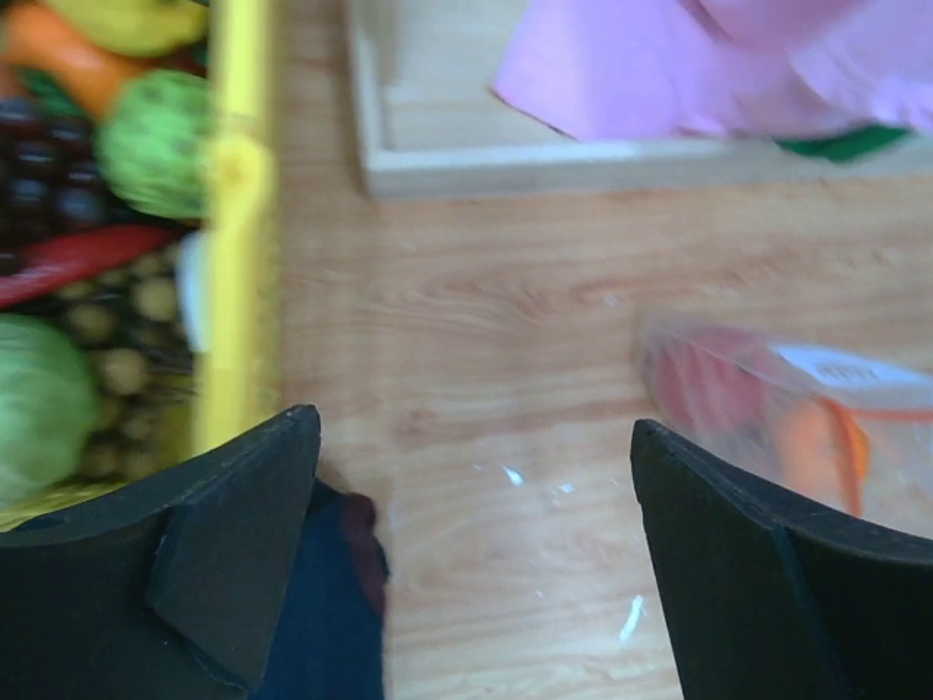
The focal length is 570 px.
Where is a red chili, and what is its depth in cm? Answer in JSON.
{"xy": [60, 261], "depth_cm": 29.9}
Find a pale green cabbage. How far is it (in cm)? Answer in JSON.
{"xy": [50, 401], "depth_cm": 27.7}
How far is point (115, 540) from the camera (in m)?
0.067
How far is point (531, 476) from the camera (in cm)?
42.8
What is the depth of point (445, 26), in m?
0.468
